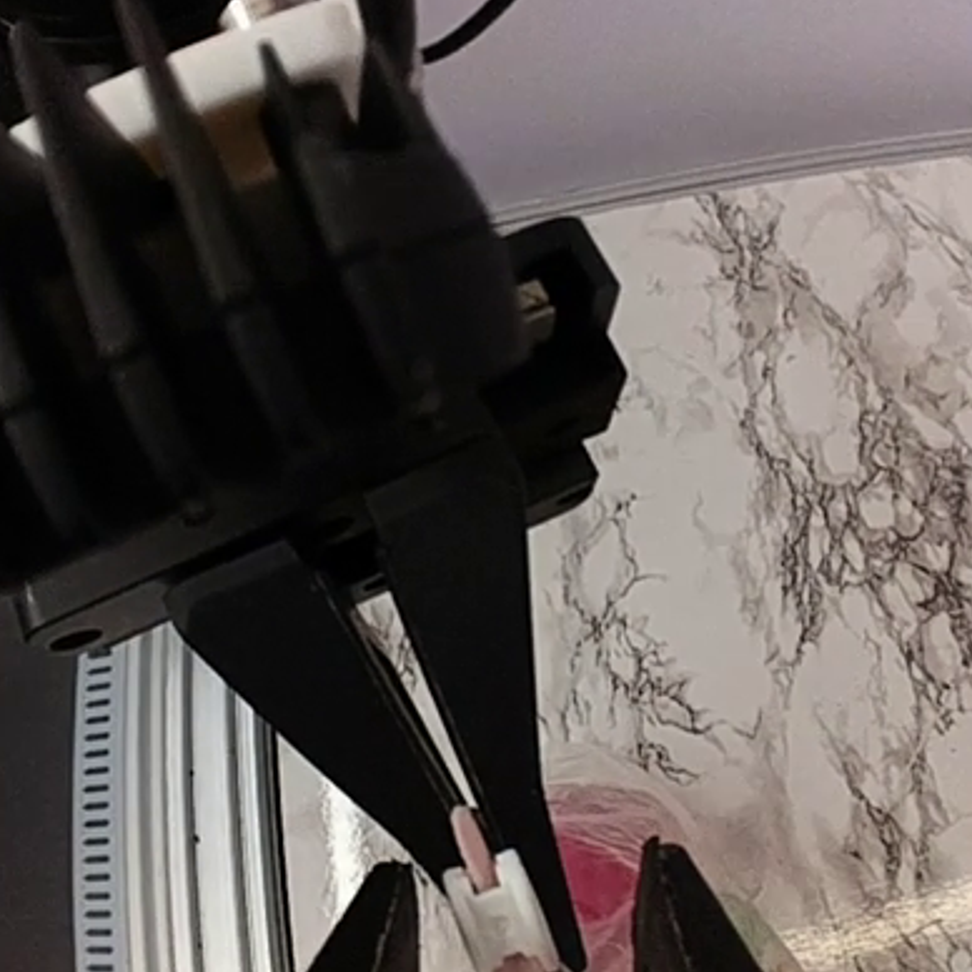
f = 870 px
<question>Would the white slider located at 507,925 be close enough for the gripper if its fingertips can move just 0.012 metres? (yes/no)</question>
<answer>no</answer>
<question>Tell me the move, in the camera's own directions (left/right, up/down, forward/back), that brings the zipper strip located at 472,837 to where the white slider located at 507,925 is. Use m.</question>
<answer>right 0.005 / down 0.016 / forward 0.003</answer>
